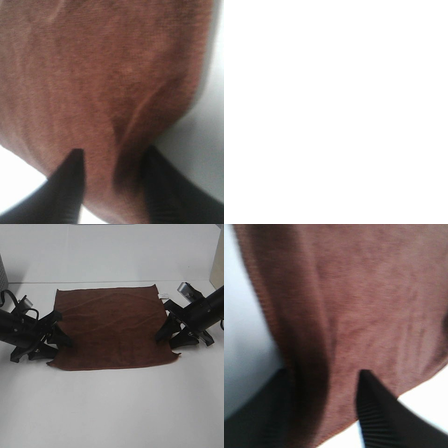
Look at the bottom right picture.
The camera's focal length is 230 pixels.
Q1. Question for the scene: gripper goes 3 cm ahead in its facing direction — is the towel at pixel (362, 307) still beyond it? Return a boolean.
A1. True

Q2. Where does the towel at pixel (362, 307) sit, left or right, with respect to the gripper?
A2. Right.

